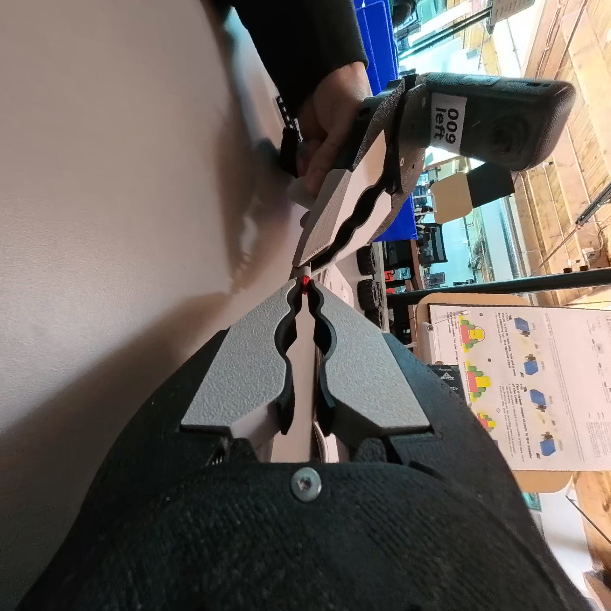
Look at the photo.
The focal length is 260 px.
[request] What's the depth of the illustrated board located at (529,380) in this frame?
[A] 11.5 inches [B] 18.5 inches
[reply] [B] 18.5 inches
[request] How far do you reckon the pin located at (304,285) is from the blue bin located at (376,39)?
[A] 17.4 inches [B] 35.2 inches [C] 8.6 inches
[reply] [A] 17.4 inches
[request] Which object lies further away from the lens, the pin located at (304,285) or the blue bin located at (376,39)?
[A] the pin [B] the blue bin
[reply] [B] the blue bin
[request] How far away from the viewer does the spot at (450,384) sit?
[A] 31.1 inches [B] 14.6 inches [C] 66.3 inches
[reply] [B] 14.6 inches
[request] Checking: how far is the spot at (84,375) from the illustrated board located at (529,380)?
[A] 24.7 inches [B] 47.1 inches [C] 12.9 inches
[reply] [A] 24.7 inches
[request] Determine the distance from the spot at (192,63) to the spot at (407,50).
[A] 313.4 inches [B] 183.8 inches
[reply] [B] 183.8 inches
[request] how about the spot at (192,63), is it farther than 2.9 inches from the camera
[A] No [B] Yes
[reply] [B] Yes
